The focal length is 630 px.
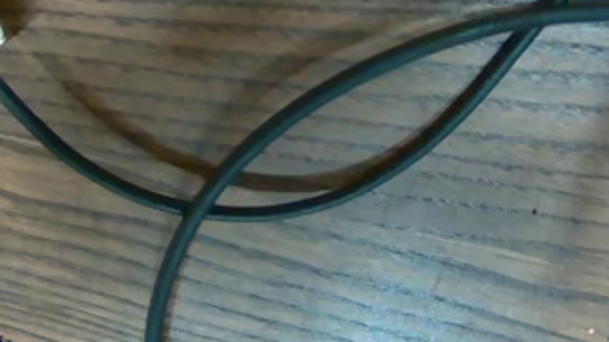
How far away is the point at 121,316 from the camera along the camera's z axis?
0.161 metres

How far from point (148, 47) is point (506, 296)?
0.098 meters

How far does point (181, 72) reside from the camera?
0.442ft

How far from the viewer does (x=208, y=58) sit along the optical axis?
0.133m

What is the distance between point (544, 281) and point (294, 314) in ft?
0.191

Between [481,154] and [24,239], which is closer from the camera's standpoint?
[481,154]

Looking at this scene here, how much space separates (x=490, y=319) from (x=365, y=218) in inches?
1.51

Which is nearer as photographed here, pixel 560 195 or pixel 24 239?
pixel 560 195

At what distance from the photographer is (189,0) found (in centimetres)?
12.9

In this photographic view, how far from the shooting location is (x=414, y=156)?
0.134 m

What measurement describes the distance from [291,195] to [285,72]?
0.093 feet

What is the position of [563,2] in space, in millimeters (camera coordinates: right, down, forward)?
(51, -33, 119)

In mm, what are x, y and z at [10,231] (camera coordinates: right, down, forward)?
(-73, 15, 156)

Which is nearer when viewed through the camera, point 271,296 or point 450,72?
point 450,72

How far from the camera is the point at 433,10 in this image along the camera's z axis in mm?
123

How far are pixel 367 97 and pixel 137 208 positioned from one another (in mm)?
61

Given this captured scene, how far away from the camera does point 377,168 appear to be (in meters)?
0.137

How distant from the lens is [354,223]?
0.143 m

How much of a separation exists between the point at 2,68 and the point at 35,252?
0.153 ft

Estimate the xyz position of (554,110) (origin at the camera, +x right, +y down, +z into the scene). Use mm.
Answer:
(52, -13, 128)

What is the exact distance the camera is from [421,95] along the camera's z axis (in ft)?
0.427
